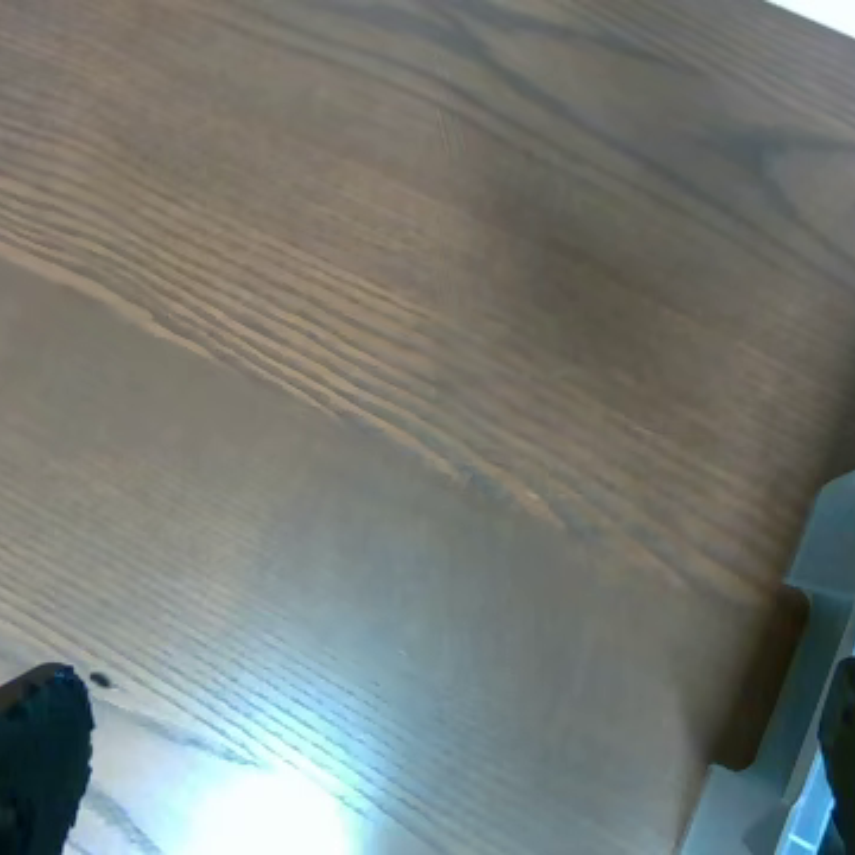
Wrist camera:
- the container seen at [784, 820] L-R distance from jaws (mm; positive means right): +129
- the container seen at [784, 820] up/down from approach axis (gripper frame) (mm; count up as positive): -183
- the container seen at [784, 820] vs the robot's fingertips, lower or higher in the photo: lower
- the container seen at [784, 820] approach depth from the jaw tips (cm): 12.0
